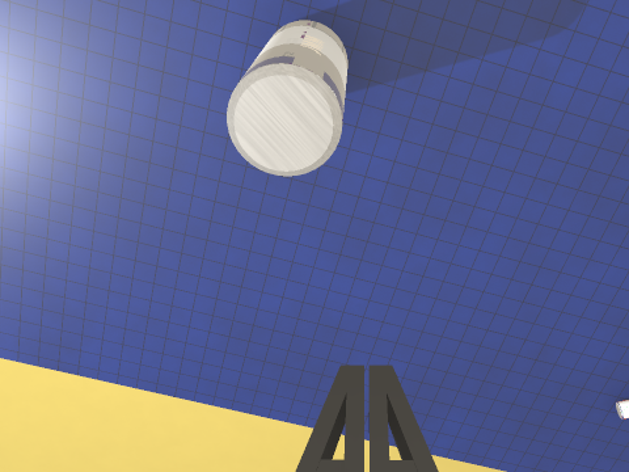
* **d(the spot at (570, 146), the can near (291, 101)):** 23 cm
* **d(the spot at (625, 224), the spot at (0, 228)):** 46 cm
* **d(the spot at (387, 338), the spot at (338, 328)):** 4 cm
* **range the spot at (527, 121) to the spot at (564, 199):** 7 cm
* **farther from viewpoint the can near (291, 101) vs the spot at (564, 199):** the spot at (564, 199)
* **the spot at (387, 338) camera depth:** 50 cm
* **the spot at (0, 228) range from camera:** 48 cm
